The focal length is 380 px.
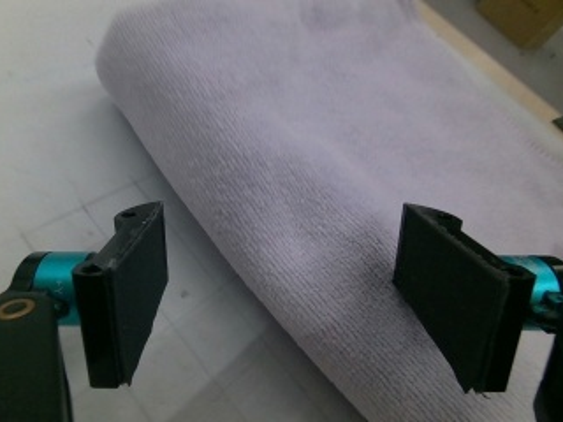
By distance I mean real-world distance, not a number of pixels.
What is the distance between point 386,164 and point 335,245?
7.7 centimetres

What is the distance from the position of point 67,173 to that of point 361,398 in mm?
112

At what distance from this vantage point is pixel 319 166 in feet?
0.34

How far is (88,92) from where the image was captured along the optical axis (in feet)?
0.47

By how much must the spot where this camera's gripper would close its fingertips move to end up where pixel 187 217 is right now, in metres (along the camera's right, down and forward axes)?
(-0.032, -0.005, 0.019)

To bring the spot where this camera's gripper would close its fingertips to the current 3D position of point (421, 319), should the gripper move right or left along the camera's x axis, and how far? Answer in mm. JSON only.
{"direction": "right", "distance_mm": 32}

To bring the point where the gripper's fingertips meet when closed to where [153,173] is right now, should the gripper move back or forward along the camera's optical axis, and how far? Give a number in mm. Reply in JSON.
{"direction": "forward", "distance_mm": 23}

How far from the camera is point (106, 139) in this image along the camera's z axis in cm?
13.6

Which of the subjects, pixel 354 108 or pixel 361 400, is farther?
pixel 354 108

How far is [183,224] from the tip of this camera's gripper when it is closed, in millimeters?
37

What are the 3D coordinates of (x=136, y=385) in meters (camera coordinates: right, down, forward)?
(-0.039, 0.047, 0.099)

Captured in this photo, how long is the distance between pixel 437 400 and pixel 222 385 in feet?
0.18

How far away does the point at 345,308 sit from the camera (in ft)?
0.30

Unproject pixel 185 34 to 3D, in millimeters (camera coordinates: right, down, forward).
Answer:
(-27, -50, 105)

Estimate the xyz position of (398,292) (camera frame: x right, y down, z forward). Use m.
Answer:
(0.029, 0.020, 0.097)

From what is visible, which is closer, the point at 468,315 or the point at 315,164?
the point at 468,315

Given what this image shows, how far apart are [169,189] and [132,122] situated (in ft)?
0.09

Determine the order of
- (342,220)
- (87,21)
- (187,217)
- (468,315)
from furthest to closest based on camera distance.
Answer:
1. (87,21)
2. (187,217)
3. (342,220)
4. (468,315)

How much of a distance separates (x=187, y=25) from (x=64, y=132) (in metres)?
0.06

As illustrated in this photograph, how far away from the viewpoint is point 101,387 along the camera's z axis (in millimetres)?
66

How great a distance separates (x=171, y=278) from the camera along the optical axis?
11.9 centimetres

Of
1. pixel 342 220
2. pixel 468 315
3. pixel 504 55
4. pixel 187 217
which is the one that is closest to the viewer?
pixel 468 315

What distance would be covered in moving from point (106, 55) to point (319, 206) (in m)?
0.09

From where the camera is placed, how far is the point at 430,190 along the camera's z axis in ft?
0.56

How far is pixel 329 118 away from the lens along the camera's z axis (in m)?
0.15

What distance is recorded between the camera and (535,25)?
239.2 centimetres

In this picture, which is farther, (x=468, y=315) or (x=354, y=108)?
(x=354, y=108)
